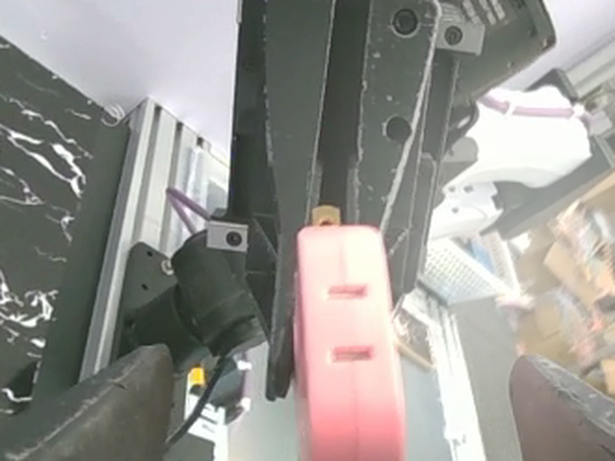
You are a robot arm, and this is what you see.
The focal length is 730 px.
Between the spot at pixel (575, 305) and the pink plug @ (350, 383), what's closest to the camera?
The pink plug @ (350, 383)
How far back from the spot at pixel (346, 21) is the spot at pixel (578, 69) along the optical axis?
About 59.3 cm
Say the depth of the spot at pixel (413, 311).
About 101.9 cm
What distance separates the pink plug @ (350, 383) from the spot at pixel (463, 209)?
About 45.8 cm
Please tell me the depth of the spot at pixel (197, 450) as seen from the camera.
About 58.0 cm
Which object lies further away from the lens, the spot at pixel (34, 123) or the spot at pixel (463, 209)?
The spot at pixel (34, 123)
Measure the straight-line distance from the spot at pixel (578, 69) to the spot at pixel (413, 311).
About 39.2 cm
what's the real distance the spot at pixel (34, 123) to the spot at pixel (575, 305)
About 360.8 cm
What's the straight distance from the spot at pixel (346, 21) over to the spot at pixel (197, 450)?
About 43.7 cm
